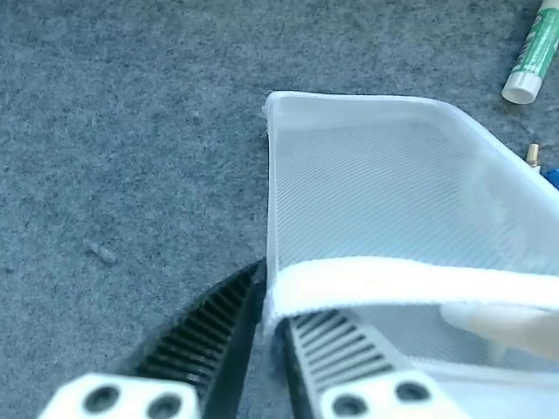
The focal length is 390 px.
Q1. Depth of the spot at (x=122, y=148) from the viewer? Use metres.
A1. About 0.303 m.

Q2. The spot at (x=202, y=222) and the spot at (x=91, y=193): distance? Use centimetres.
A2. About 9.2 cm.

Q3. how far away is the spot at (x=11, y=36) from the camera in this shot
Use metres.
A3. About 0.334 m.

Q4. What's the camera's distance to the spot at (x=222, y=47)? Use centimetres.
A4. About 30.1 cm.

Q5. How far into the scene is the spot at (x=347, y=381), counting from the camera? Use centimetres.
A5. About 8.1 cm.

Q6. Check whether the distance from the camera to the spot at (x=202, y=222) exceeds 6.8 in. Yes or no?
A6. Yes.

